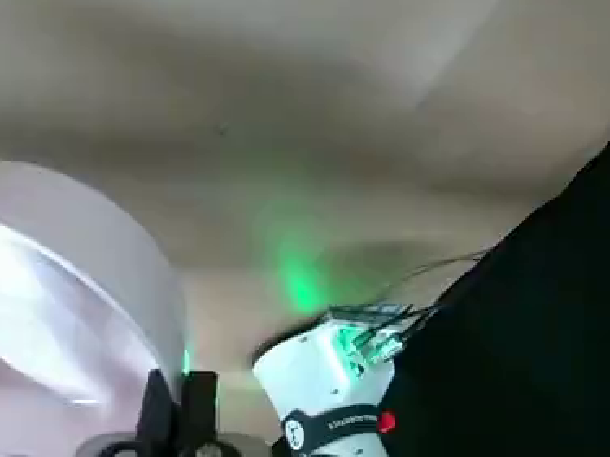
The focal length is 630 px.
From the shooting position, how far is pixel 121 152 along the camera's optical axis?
0.47m

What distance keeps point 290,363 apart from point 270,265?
0.18 meters

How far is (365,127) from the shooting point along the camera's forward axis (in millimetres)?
571

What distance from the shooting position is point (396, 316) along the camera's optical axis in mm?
884

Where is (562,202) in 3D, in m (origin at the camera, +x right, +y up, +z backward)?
(0.311, 0.034, -0.816)

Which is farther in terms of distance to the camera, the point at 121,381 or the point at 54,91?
the point at 54,91

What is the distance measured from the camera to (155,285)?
147mm

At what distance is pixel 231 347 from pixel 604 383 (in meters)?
0.43

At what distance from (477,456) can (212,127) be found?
1.863ft

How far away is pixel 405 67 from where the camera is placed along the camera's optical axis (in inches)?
20.79

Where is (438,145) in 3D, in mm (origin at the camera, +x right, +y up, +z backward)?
(130, 83, -642)

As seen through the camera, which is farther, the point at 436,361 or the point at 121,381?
the point at 436,361

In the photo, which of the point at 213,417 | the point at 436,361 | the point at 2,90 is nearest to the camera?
the point at 213,417

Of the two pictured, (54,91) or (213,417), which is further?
(54,91)

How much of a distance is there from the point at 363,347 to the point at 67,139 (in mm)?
517

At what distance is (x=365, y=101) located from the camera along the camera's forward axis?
542mm

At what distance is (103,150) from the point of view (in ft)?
1.53

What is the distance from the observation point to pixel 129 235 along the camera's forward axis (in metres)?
0.15

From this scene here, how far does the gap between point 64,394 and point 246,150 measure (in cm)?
35.5

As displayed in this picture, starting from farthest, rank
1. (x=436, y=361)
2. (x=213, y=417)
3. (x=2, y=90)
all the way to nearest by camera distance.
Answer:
(x=436, y=361) → (x=2, y=90) → (x=213, y=417)

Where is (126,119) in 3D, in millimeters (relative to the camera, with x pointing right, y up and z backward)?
(-132, 81, -451)

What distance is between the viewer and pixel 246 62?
1.490 ft

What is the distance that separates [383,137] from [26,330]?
453mm
